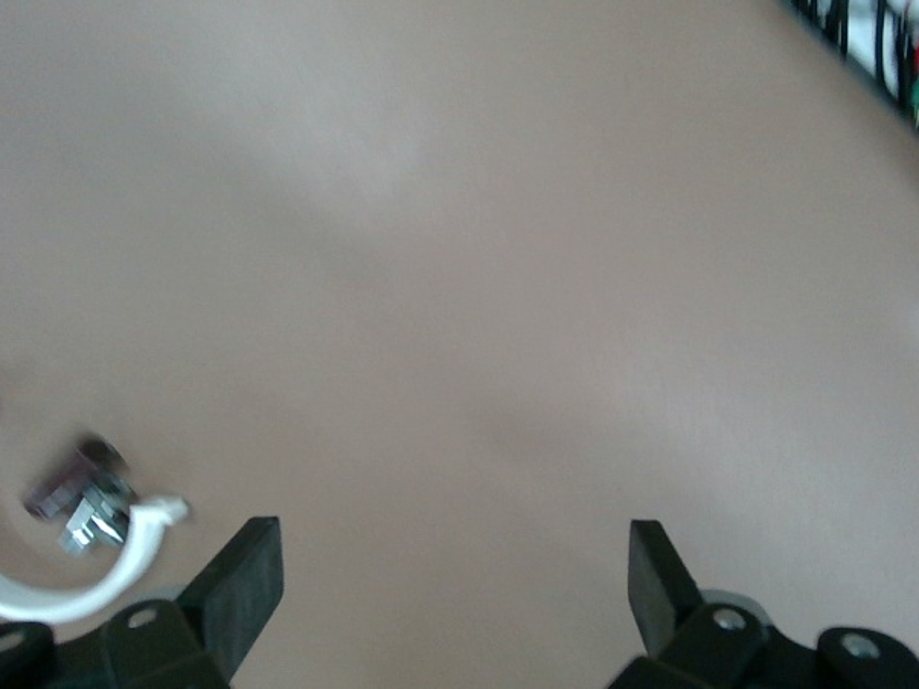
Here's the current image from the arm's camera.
Work out how much the end effector should move sideways and vertically to point at the white curved clamp @ (55,608). Measure in mm.
Answer: Just 315 mm left and 169 mm down.
In the direction the fingers point, how far is the white curved clamp @ (55,608) ahead of the jaws? Measure in mm.
Answer: That'd be 258 mm.
